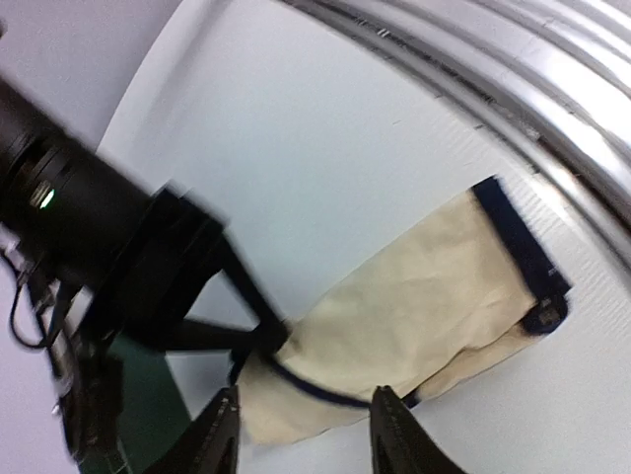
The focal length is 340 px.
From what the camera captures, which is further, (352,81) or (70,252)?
(352,81)

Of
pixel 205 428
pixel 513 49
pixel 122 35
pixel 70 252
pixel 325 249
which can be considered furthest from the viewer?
pixel 122 35

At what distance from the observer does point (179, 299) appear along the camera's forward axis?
13.7cm

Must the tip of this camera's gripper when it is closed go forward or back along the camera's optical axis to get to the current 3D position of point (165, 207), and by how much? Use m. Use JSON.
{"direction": "forward", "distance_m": 0.024}

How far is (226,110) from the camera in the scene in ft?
0.959

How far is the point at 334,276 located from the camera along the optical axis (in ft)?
0.658

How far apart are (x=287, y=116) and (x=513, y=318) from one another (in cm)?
20.1

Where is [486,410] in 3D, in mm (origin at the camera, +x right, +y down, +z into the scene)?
(90, 90, 136)

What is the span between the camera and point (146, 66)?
455mm

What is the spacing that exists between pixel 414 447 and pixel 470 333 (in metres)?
0.095

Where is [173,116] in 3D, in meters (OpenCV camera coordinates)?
(-0.156, -0.135, 0.358)

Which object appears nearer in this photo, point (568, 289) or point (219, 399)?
point (219, 399)

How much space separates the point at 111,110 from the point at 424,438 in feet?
2.379

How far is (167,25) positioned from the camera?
0.443m

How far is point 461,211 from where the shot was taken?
0.152 meters

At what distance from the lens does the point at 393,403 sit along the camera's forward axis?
0.082 meters

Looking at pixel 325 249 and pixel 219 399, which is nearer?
pixel 219 399

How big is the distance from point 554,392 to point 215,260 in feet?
0.565

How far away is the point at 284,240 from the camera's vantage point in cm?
22.9

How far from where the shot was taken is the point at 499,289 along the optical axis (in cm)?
13.6

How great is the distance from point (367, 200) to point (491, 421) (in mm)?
141

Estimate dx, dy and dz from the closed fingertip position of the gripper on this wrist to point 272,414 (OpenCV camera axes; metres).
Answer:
(-0.023, 0.074, 0.116)

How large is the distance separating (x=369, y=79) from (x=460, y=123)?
0.235 ft

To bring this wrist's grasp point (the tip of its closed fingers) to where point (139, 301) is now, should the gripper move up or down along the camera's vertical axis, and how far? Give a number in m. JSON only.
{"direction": "up", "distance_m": 0.025}

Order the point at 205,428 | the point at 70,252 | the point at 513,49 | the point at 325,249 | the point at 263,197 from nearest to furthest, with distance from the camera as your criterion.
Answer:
1. the point at 205,428
2. the point at 70,252
3. the point at 513,49
4. the point at 325,249
5. the point at 263,197

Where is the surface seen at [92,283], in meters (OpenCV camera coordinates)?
(-0.089, 0.022, 0.120)

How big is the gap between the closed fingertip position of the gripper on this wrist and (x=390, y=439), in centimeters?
2.9
